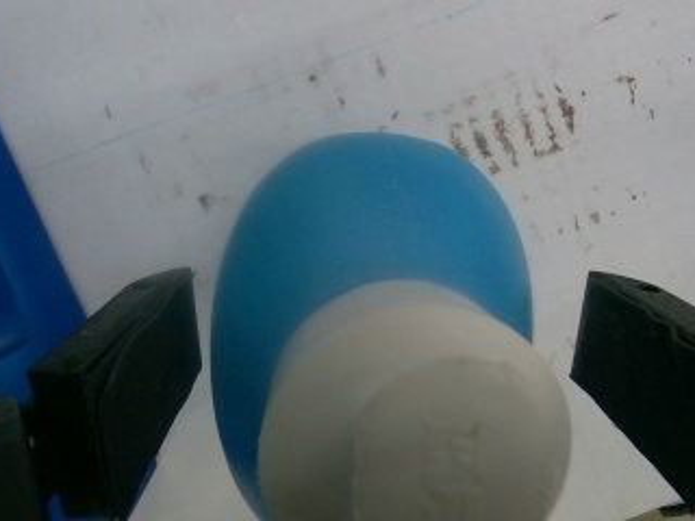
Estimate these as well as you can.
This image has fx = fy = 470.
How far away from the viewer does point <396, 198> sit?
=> Roughly 6.7 centimetres.
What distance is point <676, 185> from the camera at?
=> About 24.5 centimetres.
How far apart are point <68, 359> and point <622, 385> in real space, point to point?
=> Estimated: 9.2 centimetres.
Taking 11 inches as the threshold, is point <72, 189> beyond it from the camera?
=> no
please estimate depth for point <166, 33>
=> Depth: 20.8 centimetres.
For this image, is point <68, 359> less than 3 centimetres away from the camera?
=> no
